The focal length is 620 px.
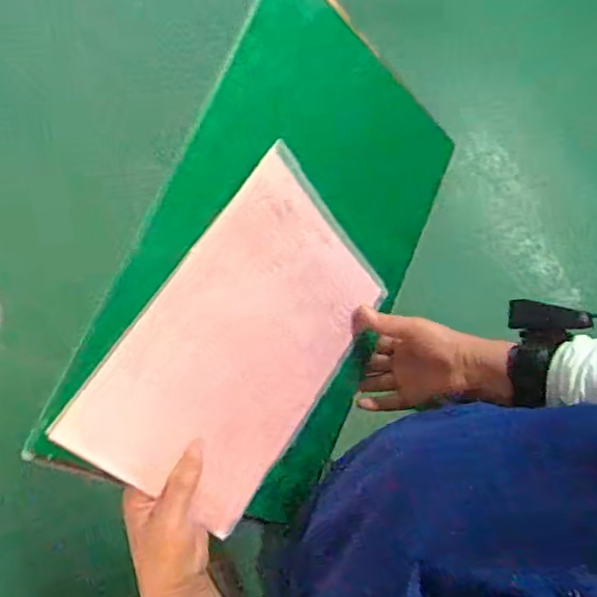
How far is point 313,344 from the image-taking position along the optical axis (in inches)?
24.43

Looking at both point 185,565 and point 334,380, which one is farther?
point 334,380

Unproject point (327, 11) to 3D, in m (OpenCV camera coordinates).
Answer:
(0.026, -0.265, 0.574)

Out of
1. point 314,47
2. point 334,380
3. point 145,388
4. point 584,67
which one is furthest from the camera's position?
point 584,67

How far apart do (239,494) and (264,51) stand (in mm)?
411

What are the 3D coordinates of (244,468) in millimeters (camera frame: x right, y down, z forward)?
(-52, 163, 593)

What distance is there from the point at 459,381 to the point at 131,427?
310 millimetres

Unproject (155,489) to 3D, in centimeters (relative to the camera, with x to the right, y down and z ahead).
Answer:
(-12.1, 16.3, 52.7)

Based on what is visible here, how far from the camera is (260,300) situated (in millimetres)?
572

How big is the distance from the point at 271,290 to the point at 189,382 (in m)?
0.112

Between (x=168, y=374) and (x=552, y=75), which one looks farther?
(x=552, y=75)

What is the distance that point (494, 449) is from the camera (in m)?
0.516

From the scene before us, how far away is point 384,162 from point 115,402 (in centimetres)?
37.4

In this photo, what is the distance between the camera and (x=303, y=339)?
2.003 ft

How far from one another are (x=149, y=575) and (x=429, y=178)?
0.492m

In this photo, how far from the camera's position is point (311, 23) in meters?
0.571

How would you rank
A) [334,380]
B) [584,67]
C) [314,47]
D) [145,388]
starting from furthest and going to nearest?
[584,67] > [334,380] > [314,47] > [145,388]

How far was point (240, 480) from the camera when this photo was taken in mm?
592

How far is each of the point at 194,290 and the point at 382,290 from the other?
0.743 feet

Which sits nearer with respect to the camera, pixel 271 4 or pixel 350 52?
pixel 271 4

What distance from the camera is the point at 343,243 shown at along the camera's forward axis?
626mm

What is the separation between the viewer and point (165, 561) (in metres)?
0.520

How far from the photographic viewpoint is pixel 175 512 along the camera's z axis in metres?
0.525
